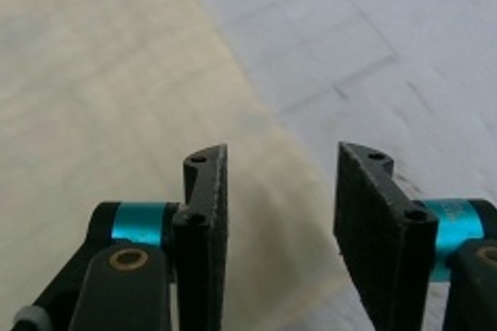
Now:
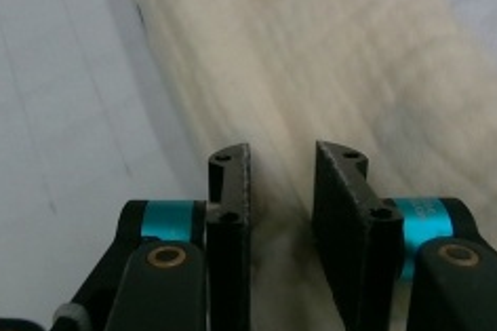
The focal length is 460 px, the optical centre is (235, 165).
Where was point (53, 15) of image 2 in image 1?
out of view
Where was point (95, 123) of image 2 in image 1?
out of view
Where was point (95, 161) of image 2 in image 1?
out of view
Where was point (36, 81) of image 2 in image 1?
out of view
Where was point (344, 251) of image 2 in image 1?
on the gripper
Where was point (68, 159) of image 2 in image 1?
out of view
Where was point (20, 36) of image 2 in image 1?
out of view
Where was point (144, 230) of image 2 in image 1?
on the gripper
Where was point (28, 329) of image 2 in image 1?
on the gripper
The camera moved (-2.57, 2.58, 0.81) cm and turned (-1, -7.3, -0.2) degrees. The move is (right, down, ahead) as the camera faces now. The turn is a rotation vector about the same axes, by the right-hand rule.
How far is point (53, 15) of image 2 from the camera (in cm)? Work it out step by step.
Same point in image 1: out of view, so can't triangulate
Estimated depth ≈ 15.9 cm
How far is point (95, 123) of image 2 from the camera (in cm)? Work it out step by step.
Same point in image 1: out of view, so can't triangulate
Estimated depth ≈ 13.9 cm
